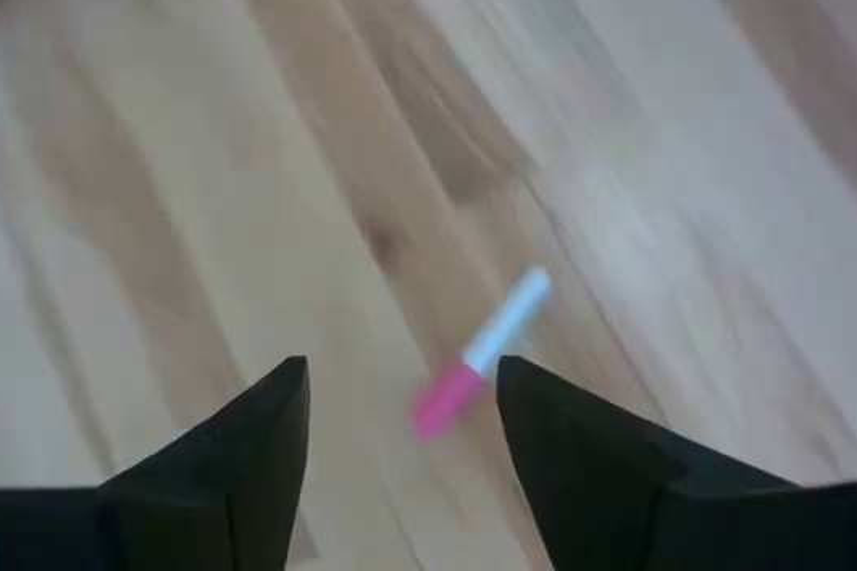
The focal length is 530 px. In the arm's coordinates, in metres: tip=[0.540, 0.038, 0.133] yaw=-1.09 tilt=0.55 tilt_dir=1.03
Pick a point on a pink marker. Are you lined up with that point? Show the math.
Pink marker: pixel (457, 387)
Going straight down, the gripper lands at: (467, 354)
Offset right in the picture ~ -0.005 m
Offset up in the picture ~ -0.016 m
Picture right, in the arm's axes = (cos(yaw), sin(yaw)) = (cos(-1.09), sin(-1.09)) = (0.462, -0.887)
Picture up, in the arm's axes = (-sin(yaw), cos(yaw)) = (0.887, 0.462)
Move = offset right * picture right + offset up * picture up = -0.005 * (0.462, -0.887) + (-0.016) * (0.887, 0.462) = (-0.017, -0.003) m
New position = tip + move = (0.540, 0.038) + (-0.017, -0.003) = (0.523, 0.035) m
Length of the move = sqrt((-0.017)**2 + (-0.003)**2) = 0.017 m
Lined up (within 0.02 m)? 0.017 < 0.02, so yes
